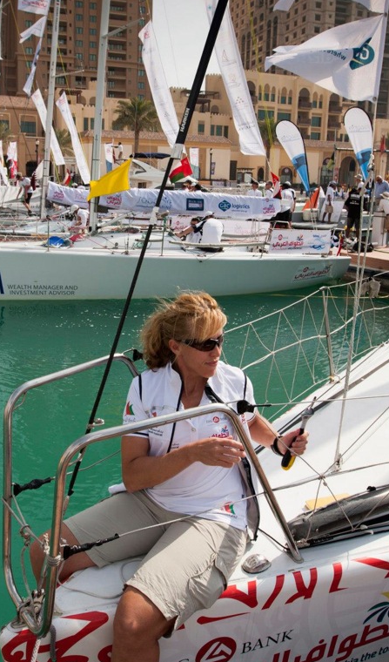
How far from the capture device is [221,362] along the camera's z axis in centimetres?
233

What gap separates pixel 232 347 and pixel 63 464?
6.60 meters

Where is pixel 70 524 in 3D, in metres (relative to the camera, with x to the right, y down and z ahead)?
(-0.46, 0.71, 2.16)

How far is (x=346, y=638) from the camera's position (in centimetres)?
218

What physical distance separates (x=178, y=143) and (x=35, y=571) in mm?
1748

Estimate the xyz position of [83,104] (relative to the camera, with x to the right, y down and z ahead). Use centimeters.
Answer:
(-1027, -2103, 5134)

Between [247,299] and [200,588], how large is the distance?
9586 millimetres

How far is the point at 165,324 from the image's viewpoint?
2.12m

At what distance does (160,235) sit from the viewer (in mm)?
11541

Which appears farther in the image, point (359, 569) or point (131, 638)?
point (359, 569)

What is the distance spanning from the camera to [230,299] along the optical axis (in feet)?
36.8

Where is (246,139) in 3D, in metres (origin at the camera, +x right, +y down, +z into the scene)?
(1.02, -3.77, 10.98)

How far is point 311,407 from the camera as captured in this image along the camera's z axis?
3.31m

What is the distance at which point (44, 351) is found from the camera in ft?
26.0

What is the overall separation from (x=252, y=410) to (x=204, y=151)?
51.7m

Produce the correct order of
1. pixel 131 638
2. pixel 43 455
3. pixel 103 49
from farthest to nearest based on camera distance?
pixel 103 49
pixel 43 455
pixel 131 638

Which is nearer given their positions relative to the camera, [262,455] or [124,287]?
[262,455]

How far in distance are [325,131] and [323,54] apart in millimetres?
71419

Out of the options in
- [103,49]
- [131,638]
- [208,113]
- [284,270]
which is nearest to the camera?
[131,638]

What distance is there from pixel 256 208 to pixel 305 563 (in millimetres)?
11358

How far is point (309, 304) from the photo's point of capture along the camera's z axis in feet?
37.6

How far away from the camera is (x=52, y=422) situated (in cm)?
583

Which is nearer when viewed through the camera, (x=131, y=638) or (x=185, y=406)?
(x=131, y=638)
